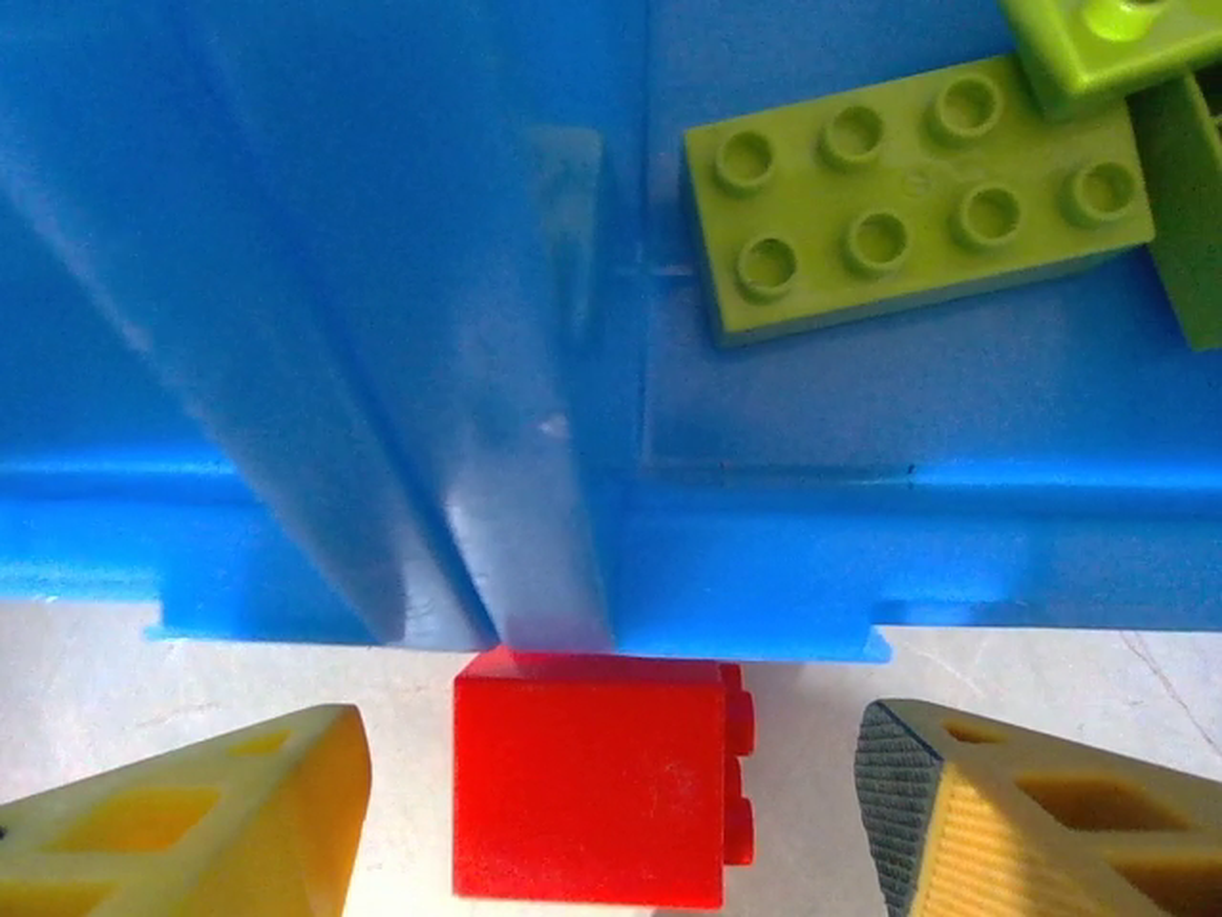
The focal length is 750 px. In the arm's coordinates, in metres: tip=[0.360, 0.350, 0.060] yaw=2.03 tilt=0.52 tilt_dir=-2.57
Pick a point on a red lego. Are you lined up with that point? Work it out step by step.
Red lego: pixel (596, 763)
Going straight down, the gripper lands at: (619, 717)
Gap right in the picture ≈ -0.004 m
Gap up in the picture ≈ -0.007 m
Picture right, in the arm's axes = (cos(yaw), sin(yaw)) = (cos(2.03), sin(2.03)) = (-0.443, 0.896)
Picture up, in the arm's axes = (-sin(yaw), cos(yaw)) = (-0.896, -0.443)
Move = gap right × picture right + gap up × picture up = -0.004 × (-0.443, 0.896) + (-0.007) × (-0.896, -0.443) = (0.008, 0.000) m
Goal = tip + move = (0.360, 0.350) + (0.008, 0.000) = (0.368, 0.350) m
Distance to move = √(0.008² + 0.000²) = 0.008 m
Lined up (within 0.02 m)? 0.008 < 0.02, so yes
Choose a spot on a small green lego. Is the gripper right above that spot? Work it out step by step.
Small green lego: pixel (923, 190)
Going straight down, the gripper lands at: (619, 717)
Gap right in the picture ≈ 0.046 m
Gap up in the picture ≈ 0.074 m
Picture right, in the arm's axes = (cos(yaw), sin(yaw)) = (cos(2.03), sin(2.03)) = (-0.443, 0.896)
Picture up, in the arm's axes = (-sin(yaw), cos(yaw)) = (-0.896, -0.443)
Move = gap right × picture right + gap up × picture up = 0.046 × (-0.443, 0.896) + 0.074 × (-0.896, -0.443) = (-0.087, 0.008) m
Goal = tip + move = (0.360, 0.350) + (-0.087, 0.008) = (0.273, 0.358) m
Distance to move = √((-0.087)² + 0.008²) = 0.087 m
Lined up (within 0.02 m)? 0.087 ≥ 0.02, so no
